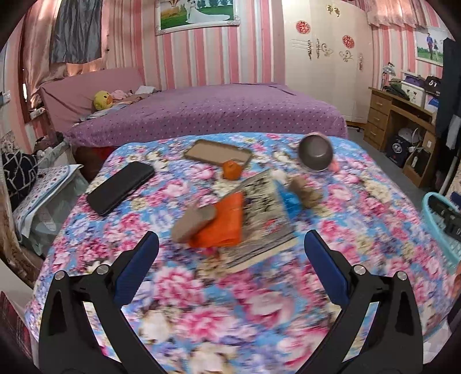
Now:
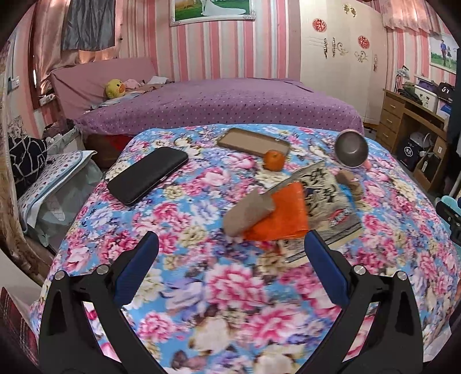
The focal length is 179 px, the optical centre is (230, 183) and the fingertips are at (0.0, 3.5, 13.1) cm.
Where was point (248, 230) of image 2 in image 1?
[191, 237]
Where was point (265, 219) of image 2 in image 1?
[205, 228]
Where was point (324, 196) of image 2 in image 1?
[262, 205]
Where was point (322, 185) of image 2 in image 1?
[261, 194]
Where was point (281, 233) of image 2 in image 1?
[216, 241]
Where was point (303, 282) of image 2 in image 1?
[240, 288]
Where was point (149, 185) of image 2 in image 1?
[119, 198]
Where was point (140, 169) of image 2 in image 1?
[113, 183]
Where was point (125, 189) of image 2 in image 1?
[100, 201]
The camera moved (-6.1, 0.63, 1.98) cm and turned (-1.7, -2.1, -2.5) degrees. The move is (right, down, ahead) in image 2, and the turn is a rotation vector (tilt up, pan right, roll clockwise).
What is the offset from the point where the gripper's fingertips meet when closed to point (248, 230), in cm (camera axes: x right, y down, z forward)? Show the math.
Same point in image 1: (191, 237)
Lens distortion: small
Without the rotation = (191, 237) rotated by (1.7, 2.1, 2.5) degrees = (196, 229)
Disparity in x = 196 − 248 = -52 px
Pixels from centre = 196 − 230 = -34 px
Depth = (focal length × move right − pixels from centre × move ahead) ÷ disparity = (179 × (-6.1) − (-34) × 1.98) ÷ (-52) = (-1091.9 − (-67.32)) ÷ (-52) = -1024.58 ÷ (-52) = 19.7 cm
Right of the camera ≈ 2.1 cm
Down from the camera ≈ 5.3 cm
Offset = (right, down, depth) − fingertips = (2.1, 5.3, 19.7) − (0.0, 3.5, 13.1) = (2.1, 1.8, 6.6) cm
Between the fingers? no
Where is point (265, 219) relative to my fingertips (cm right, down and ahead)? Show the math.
Same point in image 1: (205, 228)
Lens distortion: small
Without the rotation = (205, 228) rotated by (1.7, 2.1, 2.5) degrees = (210, 221)
Disparity in x = 210 − 265 = -55 px
Pixels from centre = 210 − 230 = -20 px
Depth = (focal length × move right − pixels from centre × move ahead) ÷ disparity = (179 × (-6.1) − (-20) × 1.98) ÷ (-55) = (-1091.9 − (-39.6)) ÷ (-55) = -1052.3 ÷ (-55) = 19.1 cm
Right of the camera ≈ 3.9 cm
Down from the camera ≈ 4.0 cm
Offset = (right, down, depth) − fingertips = (3.9, 4.0, 19.1) − (0.0, 3.5, 13.1) = (3.9, 0.5, 6.0) cm
Between the fingers? no
